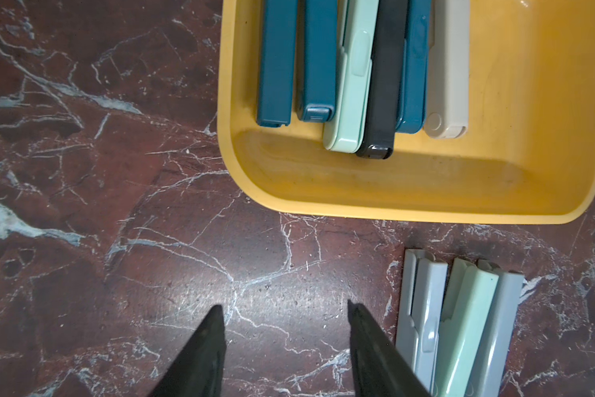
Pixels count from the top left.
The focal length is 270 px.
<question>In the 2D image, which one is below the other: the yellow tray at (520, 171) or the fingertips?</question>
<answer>In the 2D image, the fingertips are below the yellow tray at (520, 171).</answer>
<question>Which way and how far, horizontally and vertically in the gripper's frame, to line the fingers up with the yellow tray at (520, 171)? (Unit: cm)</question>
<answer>Go 26.6 cm to the right and 5.8 cm down.</answer>
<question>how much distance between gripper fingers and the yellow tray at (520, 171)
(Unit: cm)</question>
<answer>It measures 34.2 cm.</answer>
